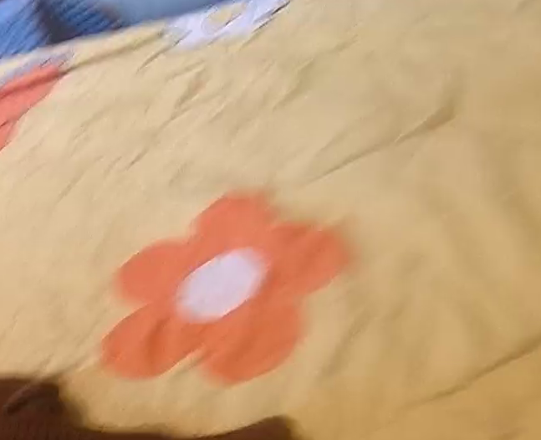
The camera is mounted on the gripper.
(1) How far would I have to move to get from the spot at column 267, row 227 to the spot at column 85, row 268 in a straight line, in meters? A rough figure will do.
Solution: My estimate is 0.08 m.
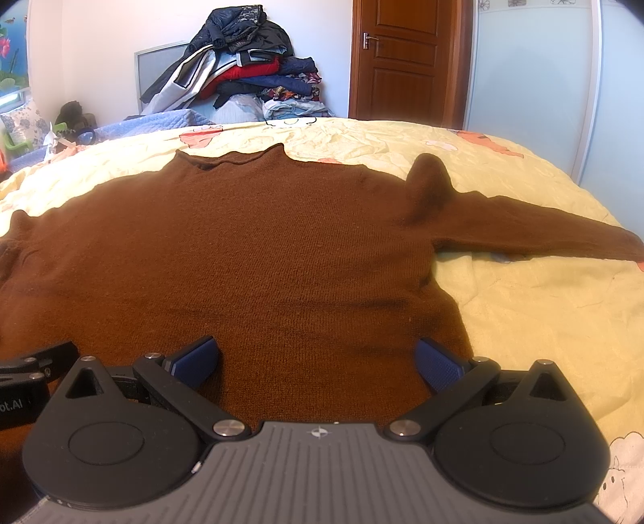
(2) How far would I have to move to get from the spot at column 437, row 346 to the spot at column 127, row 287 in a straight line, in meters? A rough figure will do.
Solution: My estimate is 0.19 m.
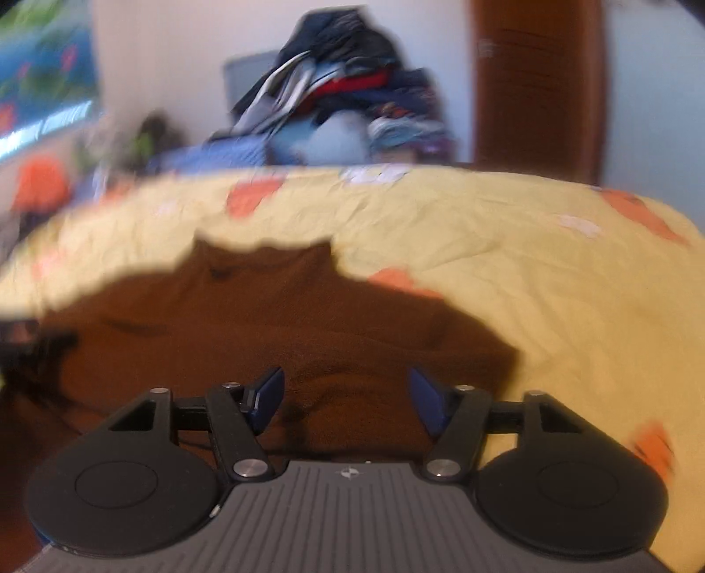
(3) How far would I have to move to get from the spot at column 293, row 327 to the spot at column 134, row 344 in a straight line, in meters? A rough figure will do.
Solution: My estimate is 0.13 m.
